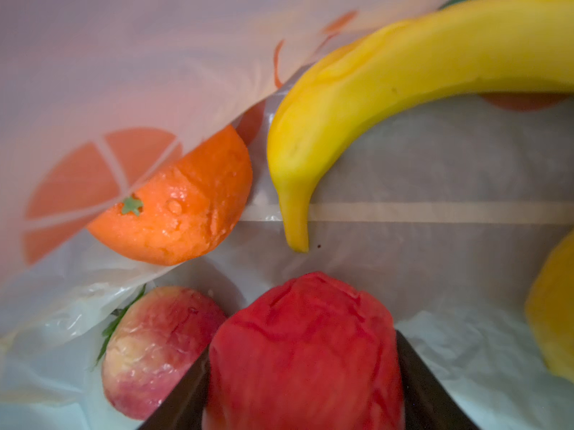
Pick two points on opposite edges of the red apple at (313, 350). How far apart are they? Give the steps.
True span ≈ 6.0 cm
Edge pixels: (210, 350), (397, 350)
Span in pixels = 397 − 210 = 187 px
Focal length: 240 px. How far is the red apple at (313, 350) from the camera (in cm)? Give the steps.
Distance = focal length × true span / span in pixels = 240 × 6.0 / 187 = 7.7 cm
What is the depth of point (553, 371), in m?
0.085
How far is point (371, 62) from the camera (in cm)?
8.5
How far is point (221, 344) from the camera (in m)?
0.076
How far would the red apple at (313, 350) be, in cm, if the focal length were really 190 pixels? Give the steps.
Distance = focal length × true span / span in pixels = 190 × 6.0 / 187 = 6.1 cm
